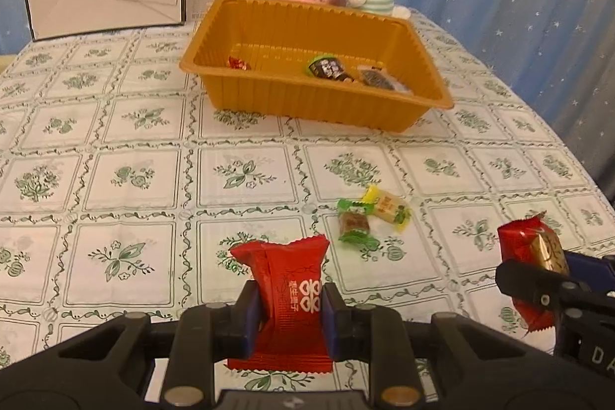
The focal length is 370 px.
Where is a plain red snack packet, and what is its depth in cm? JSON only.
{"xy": [287, 284], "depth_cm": 14.3}
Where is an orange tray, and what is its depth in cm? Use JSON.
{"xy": [252, 90], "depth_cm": 34.3}
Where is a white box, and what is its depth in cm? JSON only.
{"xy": [103, 1], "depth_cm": 45.9}
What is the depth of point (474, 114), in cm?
44.6
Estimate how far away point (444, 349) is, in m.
0.080
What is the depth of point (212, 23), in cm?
38.1
